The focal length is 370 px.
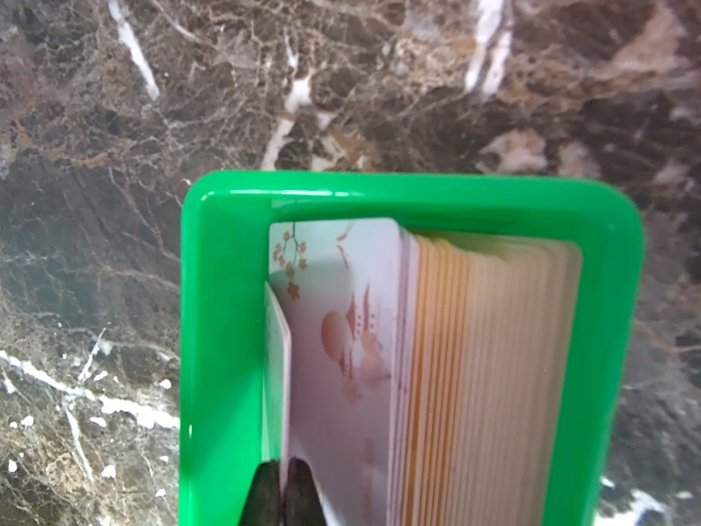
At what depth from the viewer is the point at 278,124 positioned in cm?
12.7

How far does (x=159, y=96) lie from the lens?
5.22 inches

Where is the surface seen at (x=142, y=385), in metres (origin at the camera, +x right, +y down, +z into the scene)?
(-0.090, 0.050, 0.147)

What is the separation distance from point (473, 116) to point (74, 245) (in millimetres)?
163

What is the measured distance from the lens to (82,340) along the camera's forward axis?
5.91 inches

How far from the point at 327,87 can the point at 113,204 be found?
0.321 ft

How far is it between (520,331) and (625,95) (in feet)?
0.22

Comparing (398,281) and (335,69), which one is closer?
(398,281)

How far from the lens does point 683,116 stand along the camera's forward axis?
4.35 inches

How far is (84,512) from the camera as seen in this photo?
0.525 feet

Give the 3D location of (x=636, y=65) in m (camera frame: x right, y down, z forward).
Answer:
(0.070, -0.047, 0.111)

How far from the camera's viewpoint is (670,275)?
0.11 m

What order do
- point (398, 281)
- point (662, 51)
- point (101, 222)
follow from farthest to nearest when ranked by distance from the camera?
point (101, 222)
point (662, 51)
point (398, 281)

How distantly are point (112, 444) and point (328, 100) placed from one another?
0.545ft

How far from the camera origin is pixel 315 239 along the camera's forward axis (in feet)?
0.33

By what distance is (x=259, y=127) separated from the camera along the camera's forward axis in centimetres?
12.8

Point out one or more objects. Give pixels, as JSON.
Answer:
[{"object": "bright green tray", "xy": [412, 189]}]

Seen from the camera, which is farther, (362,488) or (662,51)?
(662,51)
